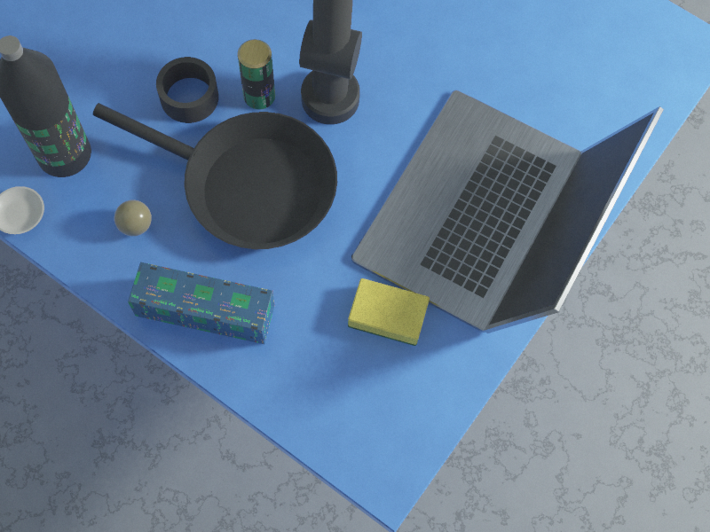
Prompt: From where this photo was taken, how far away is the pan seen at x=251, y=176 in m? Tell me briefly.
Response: Estimated at 1.65 m.

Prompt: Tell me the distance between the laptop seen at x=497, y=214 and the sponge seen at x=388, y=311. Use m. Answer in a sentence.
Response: It comes to 0.25 m.

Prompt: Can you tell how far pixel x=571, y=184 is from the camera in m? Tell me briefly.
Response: Roughly 1.61 m.

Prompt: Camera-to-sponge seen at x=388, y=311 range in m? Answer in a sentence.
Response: That's 1.54 m.

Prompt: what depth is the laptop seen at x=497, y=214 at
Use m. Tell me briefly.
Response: Roughly 1.63 m.

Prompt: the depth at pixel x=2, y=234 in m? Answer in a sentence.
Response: I'd say 1.60 m.

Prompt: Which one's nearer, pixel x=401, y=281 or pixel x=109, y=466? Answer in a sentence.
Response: Pixel x=401, y=281 is the nearer one.

